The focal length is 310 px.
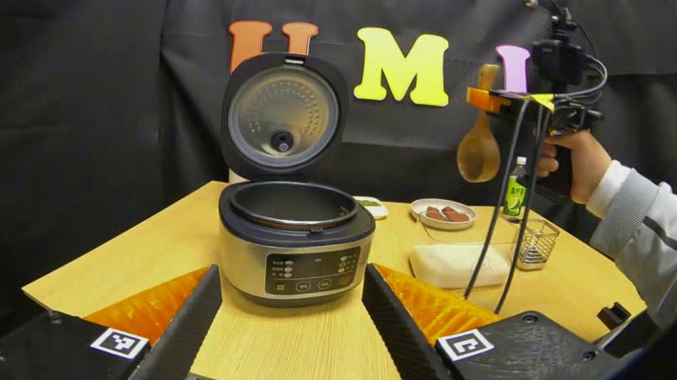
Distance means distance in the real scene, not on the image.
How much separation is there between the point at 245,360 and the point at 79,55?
0.930 metres

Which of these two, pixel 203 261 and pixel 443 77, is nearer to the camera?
pixel 203 261

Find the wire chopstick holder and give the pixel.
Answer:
(534, 243)

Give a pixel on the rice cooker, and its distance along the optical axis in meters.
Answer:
(295,241), 0.354 meters

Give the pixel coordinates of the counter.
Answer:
[288, 345]

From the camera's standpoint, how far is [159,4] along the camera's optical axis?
0.741 metres

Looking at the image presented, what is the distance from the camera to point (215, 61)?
911 mm

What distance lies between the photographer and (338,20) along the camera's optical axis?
0.916 metres

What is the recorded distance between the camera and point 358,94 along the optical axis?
997 millimetres

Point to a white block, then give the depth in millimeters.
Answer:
(459, 265), 483 millimeters

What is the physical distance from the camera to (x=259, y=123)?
494 mm

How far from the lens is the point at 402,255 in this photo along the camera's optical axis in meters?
0.626

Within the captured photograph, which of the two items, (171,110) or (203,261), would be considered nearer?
(203,261)

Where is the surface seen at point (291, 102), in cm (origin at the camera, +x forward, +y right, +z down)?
(49.4, -8.0, -16.9)

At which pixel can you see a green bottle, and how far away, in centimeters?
(515,196), 83.3 centimeters

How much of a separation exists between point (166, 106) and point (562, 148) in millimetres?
1133

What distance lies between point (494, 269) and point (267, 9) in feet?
3.677

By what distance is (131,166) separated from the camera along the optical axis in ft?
2.805

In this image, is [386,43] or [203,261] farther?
[386,43]

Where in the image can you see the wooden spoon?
[480,149]

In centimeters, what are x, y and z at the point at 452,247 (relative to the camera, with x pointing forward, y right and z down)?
(54.6, 21.7, 13.0)

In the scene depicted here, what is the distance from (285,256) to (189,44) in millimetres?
956

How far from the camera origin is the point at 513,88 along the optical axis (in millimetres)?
970
